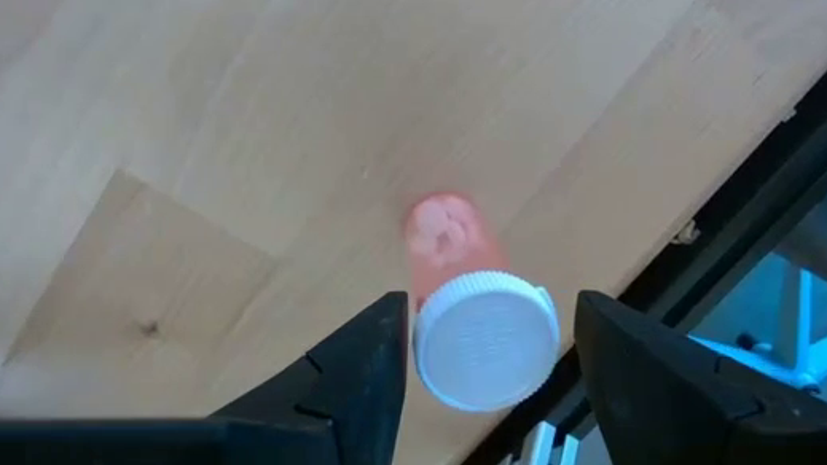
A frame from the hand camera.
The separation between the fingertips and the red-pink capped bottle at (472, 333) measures 21 millimeters.
